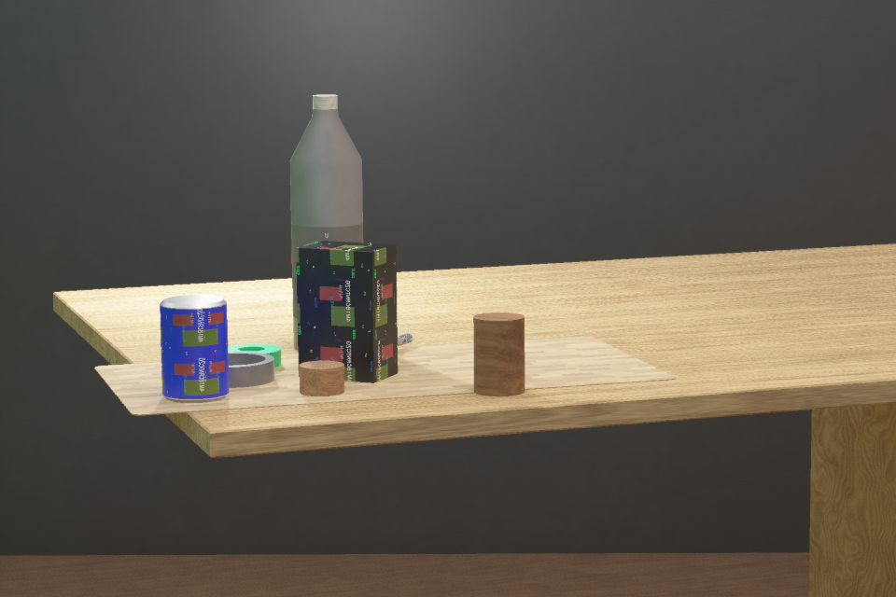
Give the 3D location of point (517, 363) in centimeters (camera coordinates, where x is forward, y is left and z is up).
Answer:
(263.9, -7.7, -7.2)

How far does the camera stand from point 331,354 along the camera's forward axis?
2.734m

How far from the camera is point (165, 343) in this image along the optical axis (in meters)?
2.615

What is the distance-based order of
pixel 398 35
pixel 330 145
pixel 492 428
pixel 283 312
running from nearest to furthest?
pixel 492 428 → pixel 330 145 → pixel 283 312 → pixel 398 35

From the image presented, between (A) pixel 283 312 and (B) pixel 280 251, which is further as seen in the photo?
(B) pixel 280 251

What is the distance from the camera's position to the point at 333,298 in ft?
8.932

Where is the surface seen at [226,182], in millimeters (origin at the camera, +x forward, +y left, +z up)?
(5060, 470, 247)

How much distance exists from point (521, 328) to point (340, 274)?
226mm

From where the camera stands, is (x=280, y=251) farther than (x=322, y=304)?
Yes

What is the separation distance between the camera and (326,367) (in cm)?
264.5

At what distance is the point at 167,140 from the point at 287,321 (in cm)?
197.3

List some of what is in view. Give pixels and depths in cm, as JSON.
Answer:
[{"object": "box", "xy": [348, 307], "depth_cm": 271.6}, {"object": "cylinder", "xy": [498, 354], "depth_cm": 262.9}]

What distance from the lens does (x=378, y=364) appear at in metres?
2.724

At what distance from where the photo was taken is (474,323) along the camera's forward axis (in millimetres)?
2644

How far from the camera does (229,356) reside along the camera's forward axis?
2779mm

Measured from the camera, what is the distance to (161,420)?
5145 mm

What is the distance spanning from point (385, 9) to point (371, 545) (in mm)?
1157

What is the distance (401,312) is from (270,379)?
51.3cm
